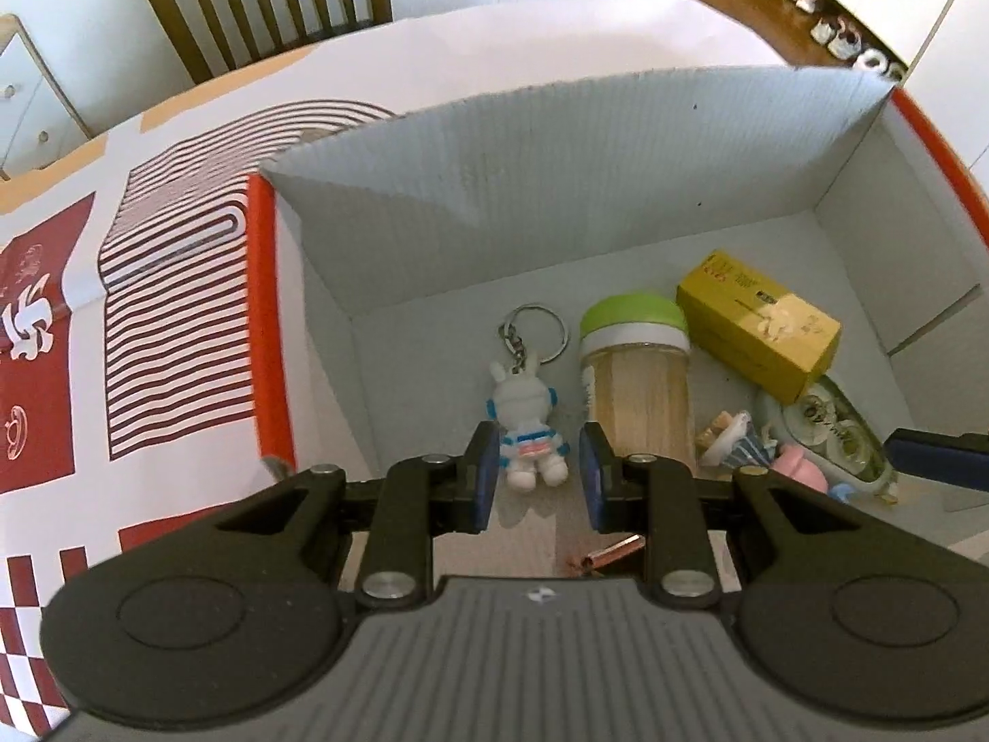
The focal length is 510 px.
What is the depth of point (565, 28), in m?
0.343
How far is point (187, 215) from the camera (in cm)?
24.3
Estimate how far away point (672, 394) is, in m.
0.189
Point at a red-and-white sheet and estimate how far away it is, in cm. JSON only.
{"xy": [130, 413], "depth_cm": 20.3}
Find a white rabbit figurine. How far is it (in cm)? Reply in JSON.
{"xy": [523, 401], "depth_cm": 20.7}
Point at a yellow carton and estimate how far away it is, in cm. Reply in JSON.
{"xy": [750, 321], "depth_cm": 20.1}
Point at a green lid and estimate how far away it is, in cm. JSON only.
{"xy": [640, 305], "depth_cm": 19.6}
